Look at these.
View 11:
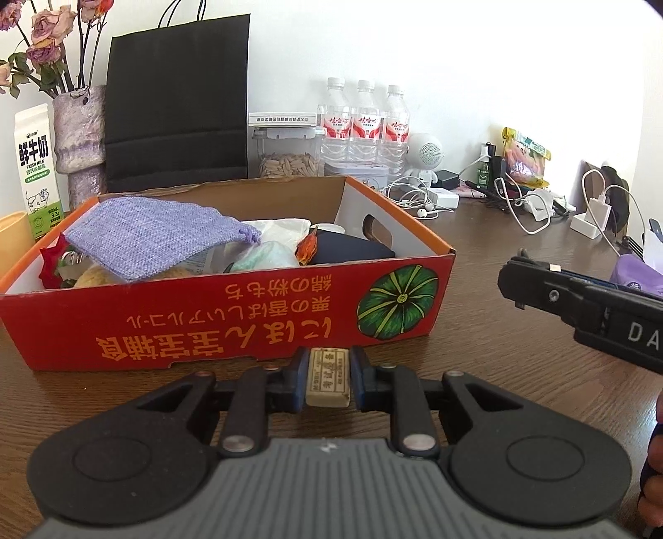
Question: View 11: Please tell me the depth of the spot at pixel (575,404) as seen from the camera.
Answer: ~159 mm

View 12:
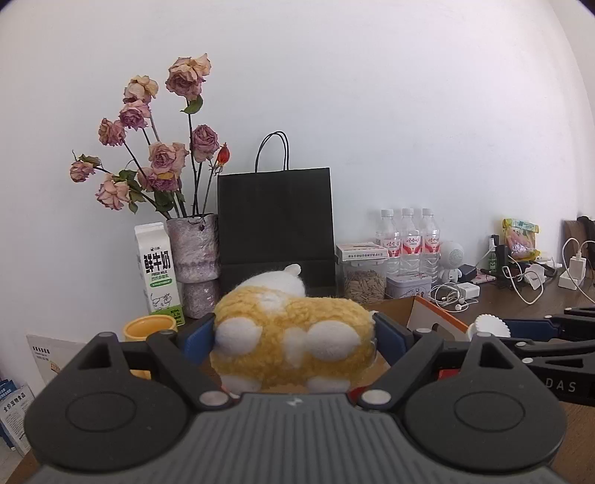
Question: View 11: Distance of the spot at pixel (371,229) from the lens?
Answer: ~327 mm

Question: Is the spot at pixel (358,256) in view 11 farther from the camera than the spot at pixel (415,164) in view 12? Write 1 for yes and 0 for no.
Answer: 0

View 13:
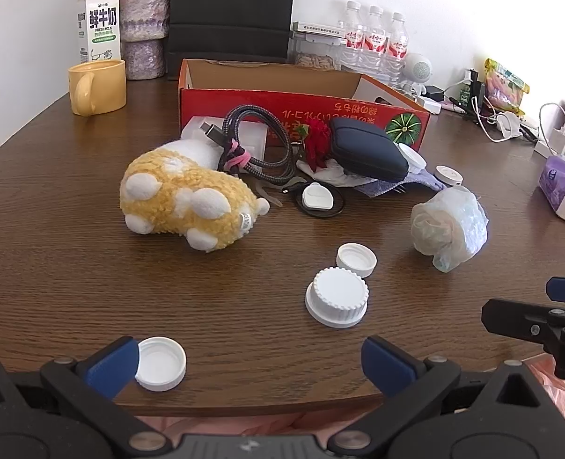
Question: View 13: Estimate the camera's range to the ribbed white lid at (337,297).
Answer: ~209 mm

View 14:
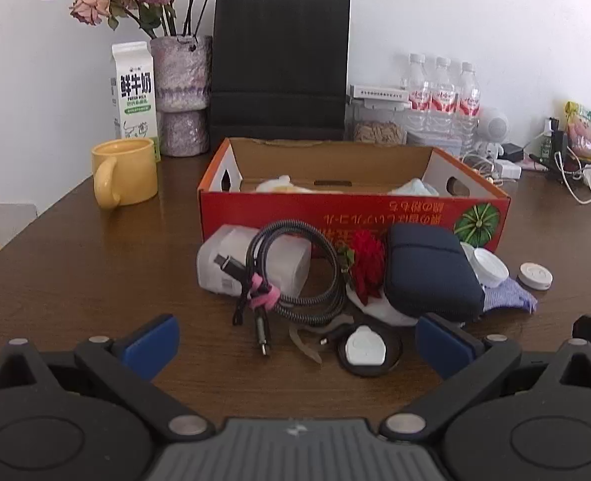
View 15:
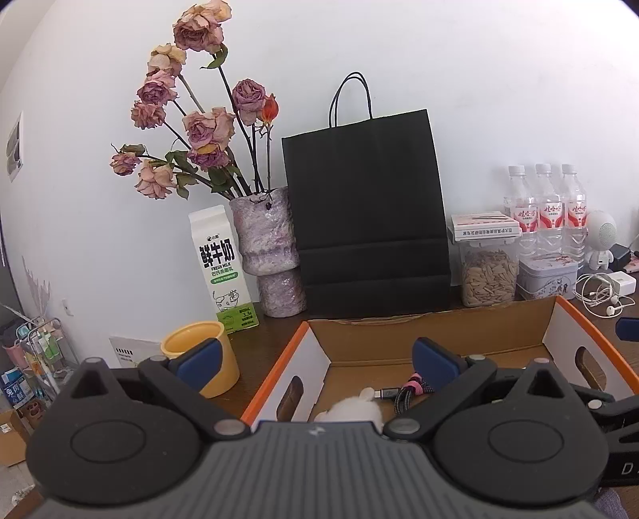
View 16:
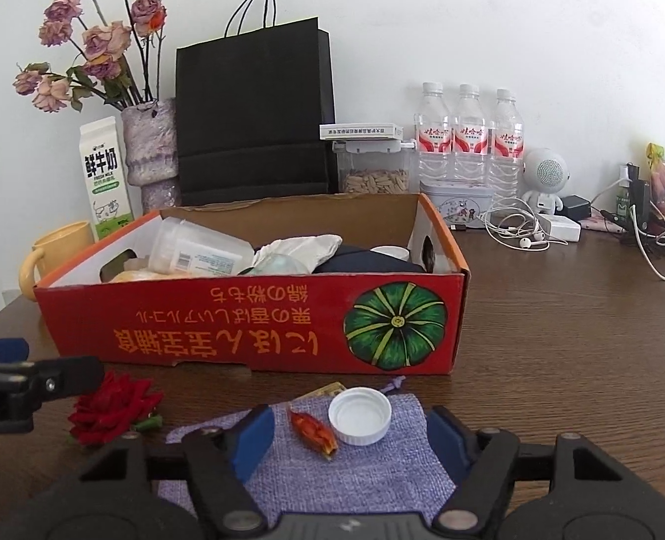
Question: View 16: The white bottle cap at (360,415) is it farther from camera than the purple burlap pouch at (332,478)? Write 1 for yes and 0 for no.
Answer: 1

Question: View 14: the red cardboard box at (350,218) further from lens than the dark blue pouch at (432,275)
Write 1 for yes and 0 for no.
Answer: 1

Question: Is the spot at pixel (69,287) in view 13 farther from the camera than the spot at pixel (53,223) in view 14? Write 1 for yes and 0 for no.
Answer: 0

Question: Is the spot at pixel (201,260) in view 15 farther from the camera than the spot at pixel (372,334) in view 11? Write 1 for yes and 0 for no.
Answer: 1

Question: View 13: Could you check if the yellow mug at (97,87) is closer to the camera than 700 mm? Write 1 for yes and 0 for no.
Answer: 1

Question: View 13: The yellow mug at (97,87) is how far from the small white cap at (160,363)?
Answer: ~459 mm

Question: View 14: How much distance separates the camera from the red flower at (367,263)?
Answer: ~283 mm

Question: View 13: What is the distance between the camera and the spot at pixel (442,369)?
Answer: ~86 mm

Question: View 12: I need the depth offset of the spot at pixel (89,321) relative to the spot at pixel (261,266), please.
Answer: ~103 mm

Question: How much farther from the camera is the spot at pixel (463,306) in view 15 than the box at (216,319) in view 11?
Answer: 295 mm

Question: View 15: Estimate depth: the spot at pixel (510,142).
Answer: ~446 mm

